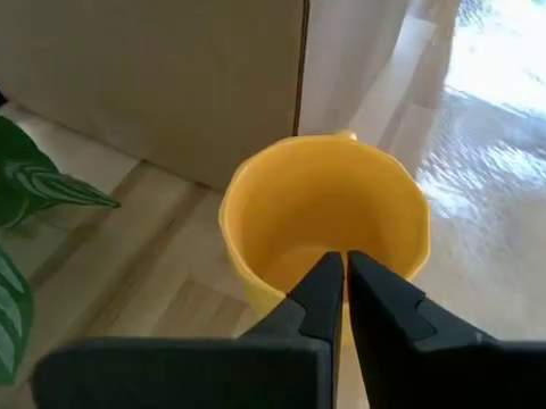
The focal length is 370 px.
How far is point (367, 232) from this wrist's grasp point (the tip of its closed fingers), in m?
0.109

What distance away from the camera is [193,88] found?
215mm

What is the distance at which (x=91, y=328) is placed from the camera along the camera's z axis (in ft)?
0.779

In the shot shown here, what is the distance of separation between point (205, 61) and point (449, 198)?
0.680ft

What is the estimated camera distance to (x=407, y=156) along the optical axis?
0.311m

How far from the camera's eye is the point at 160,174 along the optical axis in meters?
0.308

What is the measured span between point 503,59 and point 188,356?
48.9 centimetres

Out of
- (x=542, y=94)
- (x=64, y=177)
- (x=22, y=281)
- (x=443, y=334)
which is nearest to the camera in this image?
(x=443, y=334)

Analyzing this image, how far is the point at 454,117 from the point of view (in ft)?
1.112

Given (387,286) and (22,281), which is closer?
(387,286)

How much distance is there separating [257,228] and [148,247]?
10.6 cm

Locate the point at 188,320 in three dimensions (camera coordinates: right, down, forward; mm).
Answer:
(-53, 74, 238)

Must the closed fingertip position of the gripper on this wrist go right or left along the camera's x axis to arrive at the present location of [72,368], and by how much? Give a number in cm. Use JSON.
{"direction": "left", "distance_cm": 4.0}

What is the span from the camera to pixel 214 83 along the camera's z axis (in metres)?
0.205

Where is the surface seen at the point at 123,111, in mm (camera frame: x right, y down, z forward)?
(-105, -65, 271)

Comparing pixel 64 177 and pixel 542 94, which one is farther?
pixel 542 94

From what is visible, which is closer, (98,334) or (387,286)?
(387,286)

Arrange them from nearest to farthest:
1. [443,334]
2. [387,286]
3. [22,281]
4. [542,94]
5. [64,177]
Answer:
[443,334]
[387,286]
[22,281]
[64,177]
[542,94]

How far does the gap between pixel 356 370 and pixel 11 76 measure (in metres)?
0.341

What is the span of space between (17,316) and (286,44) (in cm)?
16.7

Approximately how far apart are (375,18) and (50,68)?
0.233 meters

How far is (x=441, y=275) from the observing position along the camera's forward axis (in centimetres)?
24.2

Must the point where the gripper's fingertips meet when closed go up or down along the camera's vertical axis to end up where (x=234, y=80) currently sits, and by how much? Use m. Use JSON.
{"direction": "up", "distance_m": 0.086}

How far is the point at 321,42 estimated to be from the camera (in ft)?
0.582

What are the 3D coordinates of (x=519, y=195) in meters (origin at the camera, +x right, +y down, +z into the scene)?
(0.200, -0.007, 0.281)

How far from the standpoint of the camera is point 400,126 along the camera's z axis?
1.094ft

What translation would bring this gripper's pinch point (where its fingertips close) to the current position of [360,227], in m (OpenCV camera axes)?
(0.032, -0.007, 0.107)
